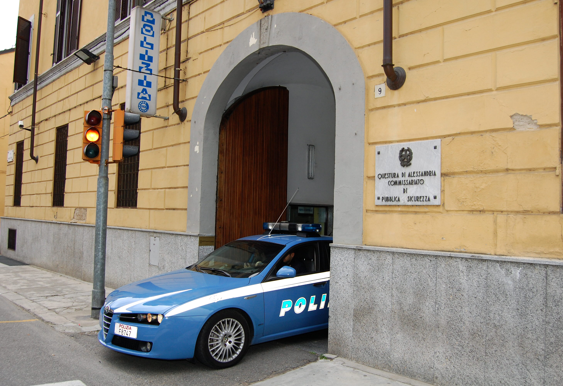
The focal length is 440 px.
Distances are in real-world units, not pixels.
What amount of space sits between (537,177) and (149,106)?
716 centimetres

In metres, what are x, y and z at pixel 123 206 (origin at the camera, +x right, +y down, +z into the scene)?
(-3.79, 0.32, 10.65)

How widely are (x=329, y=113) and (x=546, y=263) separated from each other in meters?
8.01

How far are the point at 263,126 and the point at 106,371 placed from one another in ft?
19.4

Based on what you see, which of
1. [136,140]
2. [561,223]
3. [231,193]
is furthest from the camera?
[136,140]

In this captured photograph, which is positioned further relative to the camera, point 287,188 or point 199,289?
point 287,188

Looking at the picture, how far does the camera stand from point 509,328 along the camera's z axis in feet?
13.9

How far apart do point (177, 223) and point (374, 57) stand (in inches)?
198

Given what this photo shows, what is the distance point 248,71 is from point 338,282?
439 cm

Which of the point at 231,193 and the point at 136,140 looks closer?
the point at 231,193

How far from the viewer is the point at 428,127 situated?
201 inches

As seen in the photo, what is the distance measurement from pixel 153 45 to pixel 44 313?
5.50 metres

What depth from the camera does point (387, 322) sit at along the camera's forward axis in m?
5.15

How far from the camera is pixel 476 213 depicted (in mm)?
4641

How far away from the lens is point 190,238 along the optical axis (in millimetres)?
8305

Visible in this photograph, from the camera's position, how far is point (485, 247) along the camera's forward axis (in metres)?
4.53

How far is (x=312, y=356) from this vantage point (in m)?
5.64

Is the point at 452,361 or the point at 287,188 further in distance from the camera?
the point at 287,188

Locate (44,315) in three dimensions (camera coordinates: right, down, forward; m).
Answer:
(-4.05, 2.08, 7.60)

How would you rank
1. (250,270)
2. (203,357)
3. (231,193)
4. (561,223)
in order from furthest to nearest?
(231,193)
(250,270)
(203,357)
(561,223)

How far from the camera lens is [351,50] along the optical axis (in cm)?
592

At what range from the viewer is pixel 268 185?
9.55m

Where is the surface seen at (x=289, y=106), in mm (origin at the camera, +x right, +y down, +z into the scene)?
(190, -2011, 10320)
